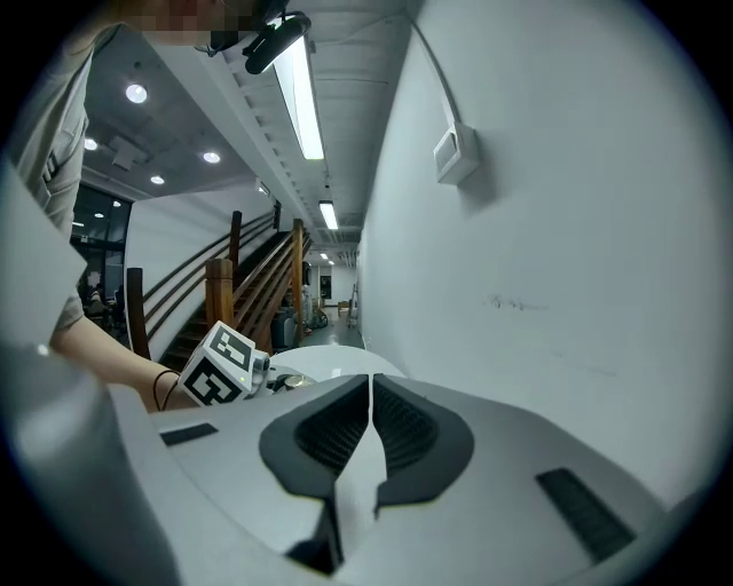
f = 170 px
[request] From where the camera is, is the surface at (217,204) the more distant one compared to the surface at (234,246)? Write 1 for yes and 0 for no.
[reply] 0
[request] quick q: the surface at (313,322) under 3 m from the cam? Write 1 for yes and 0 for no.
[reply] 0
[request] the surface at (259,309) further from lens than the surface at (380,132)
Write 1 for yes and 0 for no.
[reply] 1
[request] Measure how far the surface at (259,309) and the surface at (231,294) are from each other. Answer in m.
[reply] 0.68 m
